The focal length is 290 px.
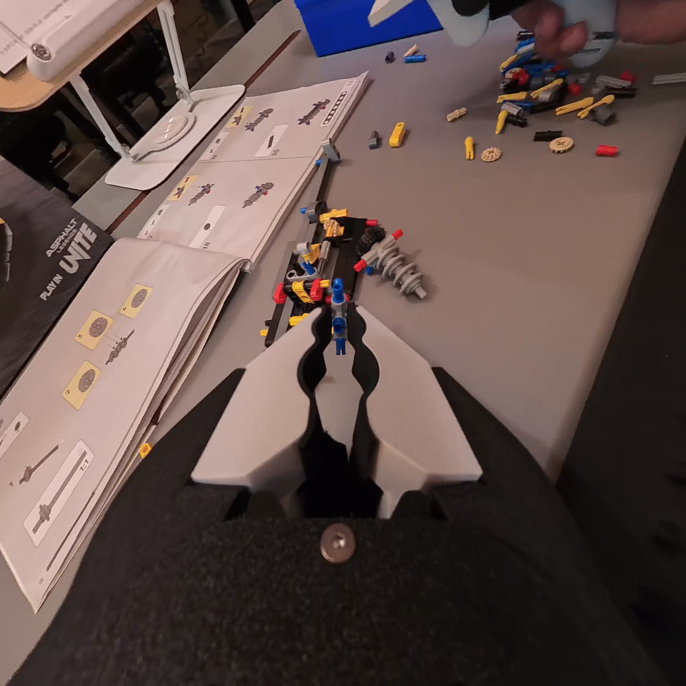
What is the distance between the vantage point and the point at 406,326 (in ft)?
0.582

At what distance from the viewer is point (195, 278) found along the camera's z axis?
23.4 cm

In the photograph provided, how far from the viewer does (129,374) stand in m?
0.223

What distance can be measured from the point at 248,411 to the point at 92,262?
1.256 feet

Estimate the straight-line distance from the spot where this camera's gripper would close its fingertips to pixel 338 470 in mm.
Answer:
82

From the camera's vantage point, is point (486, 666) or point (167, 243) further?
point (167, 243)

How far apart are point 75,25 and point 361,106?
0.274m

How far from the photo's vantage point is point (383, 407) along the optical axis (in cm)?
8.2

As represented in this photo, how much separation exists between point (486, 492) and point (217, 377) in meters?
0.190

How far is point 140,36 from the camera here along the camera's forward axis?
177.0cm

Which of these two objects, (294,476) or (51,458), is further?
(51,458)

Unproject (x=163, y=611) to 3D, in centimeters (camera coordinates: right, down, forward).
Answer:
(-2.6, 3.9, 4.2)

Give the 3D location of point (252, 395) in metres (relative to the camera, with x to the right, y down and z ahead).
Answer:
(-0.027, 0.016, 0.085)

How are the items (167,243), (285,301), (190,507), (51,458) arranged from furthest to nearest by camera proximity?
(167,243)
(51,458)
(285,301)
(190,507)

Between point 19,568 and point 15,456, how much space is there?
9.3 centimetres

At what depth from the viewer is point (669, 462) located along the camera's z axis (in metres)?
0.099

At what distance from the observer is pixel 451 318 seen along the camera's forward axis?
170 millimetres

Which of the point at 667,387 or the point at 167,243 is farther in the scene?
the point at 167,243

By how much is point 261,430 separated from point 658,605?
0.129 meters

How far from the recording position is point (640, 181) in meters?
0.168

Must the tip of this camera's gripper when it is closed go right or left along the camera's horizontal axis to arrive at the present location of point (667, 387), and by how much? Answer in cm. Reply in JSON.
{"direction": "right", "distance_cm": 12.2}

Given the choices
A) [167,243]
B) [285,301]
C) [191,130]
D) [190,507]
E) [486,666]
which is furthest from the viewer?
[191,130]

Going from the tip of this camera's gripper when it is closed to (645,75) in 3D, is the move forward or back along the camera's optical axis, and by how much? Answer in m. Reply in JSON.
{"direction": "forward", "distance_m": 0.048}

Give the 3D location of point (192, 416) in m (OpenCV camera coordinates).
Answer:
(-0.041, 0.020, 0.078)

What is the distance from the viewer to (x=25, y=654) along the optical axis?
0.535 ft

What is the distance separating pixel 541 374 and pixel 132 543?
0.164 m

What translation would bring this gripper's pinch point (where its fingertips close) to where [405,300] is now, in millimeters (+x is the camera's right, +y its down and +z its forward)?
(40, -13, 32)
